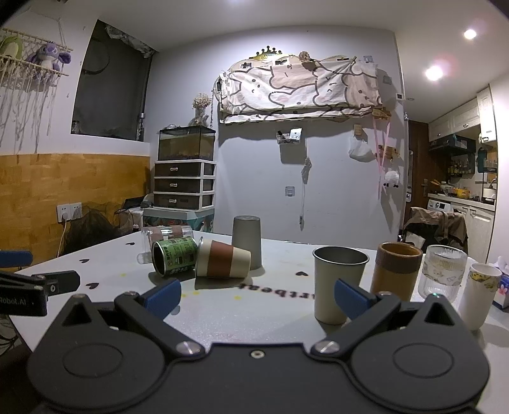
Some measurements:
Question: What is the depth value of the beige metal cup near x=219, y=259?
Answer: 0.443 meters

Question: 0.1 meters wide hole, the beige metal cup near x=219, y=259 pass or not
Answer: yes

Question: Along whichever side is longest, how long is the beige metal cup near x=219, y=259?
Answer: 0.103 meters

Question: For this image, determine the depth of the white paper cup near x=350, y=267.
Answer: 0.289 meters

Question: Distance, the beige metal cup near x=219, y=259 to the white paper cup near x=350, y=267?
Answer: 0.248 meters

